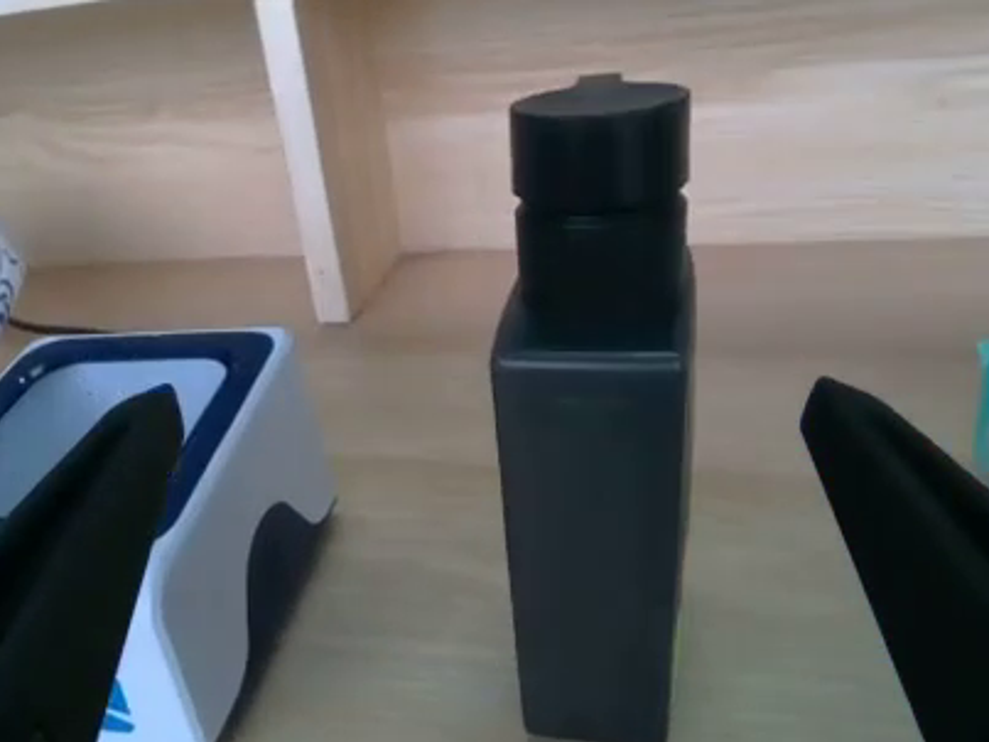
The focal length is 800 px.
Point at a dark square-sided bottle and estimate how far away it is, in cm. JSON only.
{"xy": [595, 418], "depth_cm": 14.4}
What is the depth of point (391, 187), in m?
0.458
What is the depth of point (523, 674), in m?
0.186
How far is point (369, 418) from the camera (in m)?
0.344
